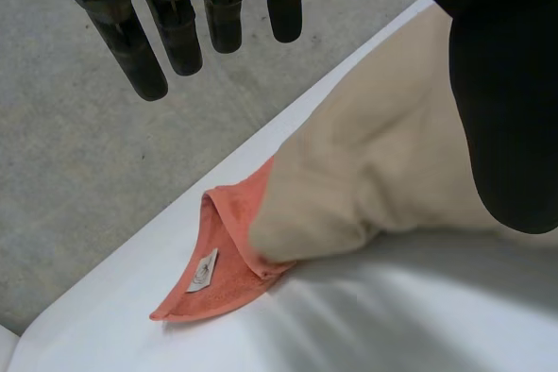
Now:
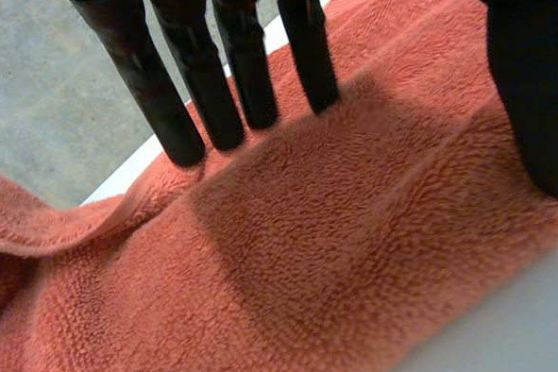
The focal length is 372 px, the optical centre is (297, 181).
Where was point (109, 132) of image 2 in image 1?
[98, 237]
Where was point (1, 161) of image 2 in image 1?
[15, 259]
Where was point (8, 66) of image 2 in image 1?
[31, 193]
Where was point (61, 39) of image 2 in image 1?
[72, 173]
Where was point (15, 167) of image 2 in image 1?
[25, 263]
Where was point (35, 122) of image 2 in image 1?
[44, 231]
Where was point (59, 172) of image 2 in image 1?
[57, 266]
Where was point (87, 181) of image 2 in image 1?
[77, 273]
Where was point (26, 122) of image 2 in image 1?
[38, 231]
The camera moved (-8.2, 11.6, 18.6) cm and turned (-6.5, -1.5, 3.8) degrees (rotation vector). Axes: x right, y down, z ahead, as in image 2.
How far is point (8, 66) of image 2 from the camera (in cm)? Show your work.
Same point in image 1: (31, 193)
Lens distortion: small
With the camera's turn undone = (31, 193) rotated by (6.5, 1.5, -3.8) degrees = (45, 168)
Disparity in y = 168 - 66 = 102 px
Pixels from centre = 168 - 181 = -13 px
Depth = (focal length * move down - pixels from centre * move ahead) / disparity = (372 * 11.6 - (-13) * 18.6) / 102 = (4315.2 - (-241.8)) / 102 = 4557 / 102 = 44.7 cm
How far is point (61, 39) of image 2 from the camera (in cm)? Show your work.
Same point in image 1: (72, 173)
Lens distortion: small
With the camera's turn undone = (72, 173) rotated by (6.5, 1.5, -3.8) degrees = (82, 146)
Disparity in y = 146 - 39 = 107 px
Pixels from centre = 146 - 181 = -35 px
Depth = (focal length * move down - pixels from centre * move ahead) / disparity = (372 * 11.6 - (-35) * 18.6) / 107 = (4315.2 - (-651)) / 107 = 4966.2 / 107 = 46.4 cm
